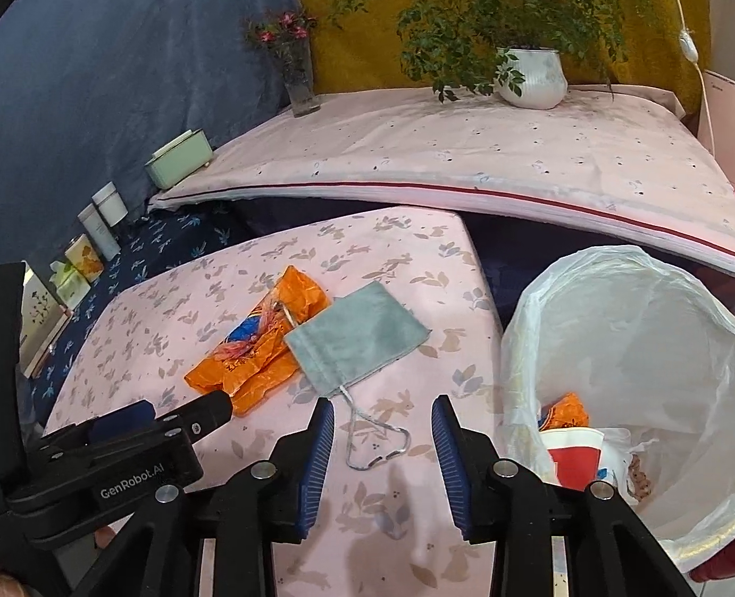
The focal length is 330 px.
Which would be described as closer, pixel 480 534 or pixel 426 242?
pixel 480 534

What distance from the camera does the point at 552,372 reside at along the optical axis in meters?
0.304

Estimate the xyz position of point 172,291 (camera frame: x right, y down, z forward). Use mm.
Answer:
(-288, -16, 428)

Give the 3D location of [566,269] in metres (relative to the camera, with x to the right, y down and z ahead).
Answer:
(0.157, -0.026, 0.227)

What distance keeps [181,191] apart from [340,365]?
0.744 meters

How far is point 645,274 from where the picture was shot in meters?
0.215

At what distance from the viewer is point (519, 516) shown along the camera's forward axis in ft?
0.182

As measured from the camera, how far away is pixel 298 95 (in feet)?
3.143

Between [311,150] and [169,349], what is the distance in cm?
45.1

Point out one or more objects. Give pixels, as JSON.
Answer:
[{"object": "lined bin", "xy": [699, 342]}]

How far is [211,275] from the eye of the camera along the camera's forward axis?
0.414 metres

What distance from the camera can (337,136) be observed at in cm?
62.6

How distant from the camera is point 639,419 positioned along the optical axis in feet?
0.907

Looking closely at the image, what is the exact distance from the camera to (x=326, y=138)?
64.0cm

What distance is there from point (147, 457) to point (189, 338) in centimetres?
27.5

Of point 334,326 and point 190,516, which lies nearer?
point 190,516

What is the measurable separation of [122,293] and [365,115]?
0.669 m
